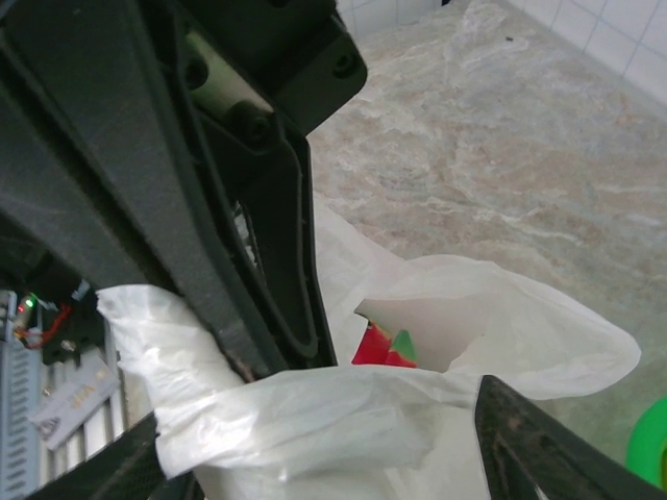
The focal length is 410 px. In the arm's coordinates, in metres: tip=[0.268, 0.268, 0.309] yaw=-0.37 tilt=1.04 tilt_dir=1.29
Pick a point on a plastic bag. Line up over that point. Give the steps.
Plastic bag: pixel (246, 448)
Where the gripper would land: (399, 482)
Gap right in the image ≈ -0.009 m
Gap up in the image ≈ -0.014 m (measured in the arm's xy plane; from this camera angle, the point appears above the landing spot)
Image right, in the arm's axes = (cos(yaw), sin(yaw)) = (cos(-0.37), sin(-0.37)) = (0.932, -0.362)
Image up, in the arm's axes = (-sin(yaw), cos(yaw)) = (0.362, 0.932)
Move = gap right × image right + gap up × image up = -0.009 × (0.932, -0.362) + (-0.014) × (0.362, 0.932) = (-0.013, -0.010) m
Target = tip + move = (0.268, 0.268) + (-0.013, -0.010) = (0.255, 0.258) m
Distance to move = √((-0.013)² + (-0.010)²) = 0.016 m
Lined up before the move (within 0.02 m)? 0.016 < 0.02, so yes
